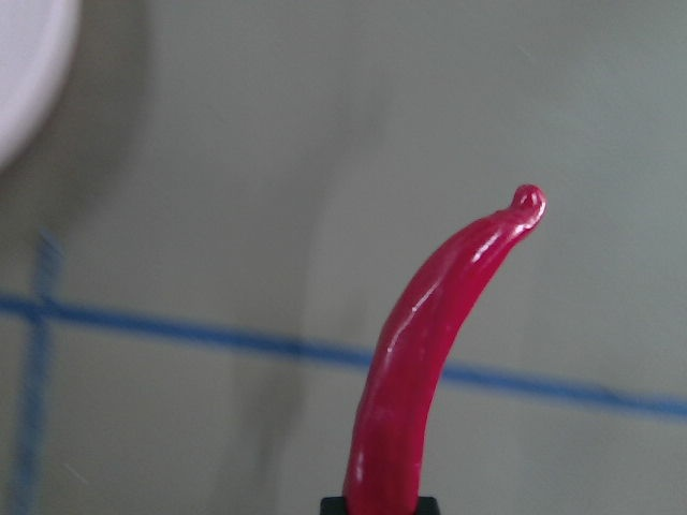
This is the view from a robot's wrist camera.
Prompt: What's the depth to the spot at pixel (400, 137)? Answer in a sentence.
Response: The camera's distance to the spot at pixel (400, 137) comes out to 257mm.

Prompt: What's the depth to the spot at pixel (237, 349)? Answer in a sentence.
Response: The camera's distance to the spot at pixel (237, 349) comes out to 249mm.

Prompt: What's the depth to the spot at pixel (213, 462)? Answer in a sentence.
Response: The camera's distance to the spot at pixel (213, 462) comes out to 247mm.

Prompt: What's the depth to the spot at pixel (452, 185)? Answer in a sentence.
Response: The camera's distance to the spot at pixel (452, 185) comes out to 257mm.

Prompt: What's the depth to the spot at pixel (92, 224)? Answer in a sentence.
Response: The camera's distance to the spot at pixel (92, 224) comes out to 248mm.

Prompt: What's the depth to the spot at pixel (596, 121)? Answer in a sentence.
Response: The camera's distance to the spot at pixel (596, 121) comes out to 260mm.

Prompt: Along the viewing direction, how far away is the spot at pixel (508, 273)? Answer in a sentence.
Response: The depth of the spot at pixel (508, 273) is 255mm.

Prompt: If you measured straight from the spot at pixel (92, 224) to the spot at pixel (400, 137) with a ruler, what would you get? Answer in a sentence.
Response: The spot at pixel (92, 224) and the spot at pixel (400, 137) are 161mm apart.

